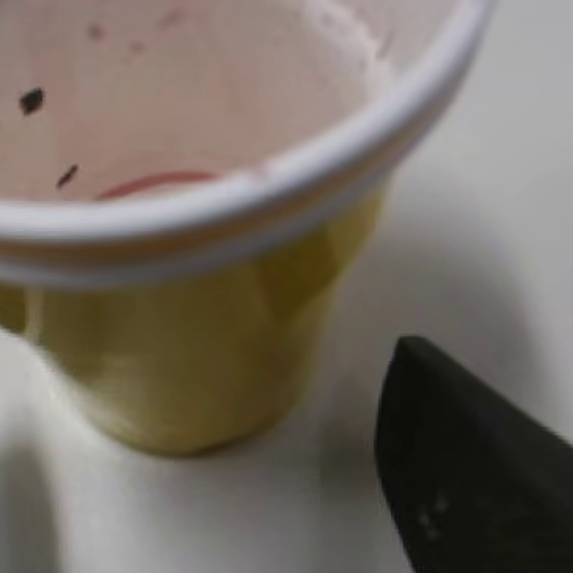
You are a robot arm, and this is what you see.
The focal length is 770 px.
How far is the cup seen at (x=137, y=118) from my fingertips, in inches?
about 1.8 in
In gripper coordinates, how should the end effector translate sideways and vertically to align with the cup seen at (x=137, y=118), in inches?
0.2 in to the left and 1.6 in up
